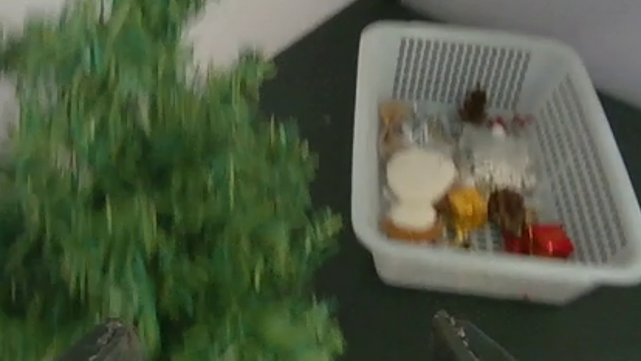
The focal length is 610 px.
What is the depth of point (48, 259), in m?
0.245
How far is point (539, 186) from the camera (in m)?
0.700
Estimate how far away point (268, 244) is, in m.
0.277
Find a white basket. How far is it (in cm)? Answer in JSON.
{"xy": [417, 61], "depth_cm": 76.9}
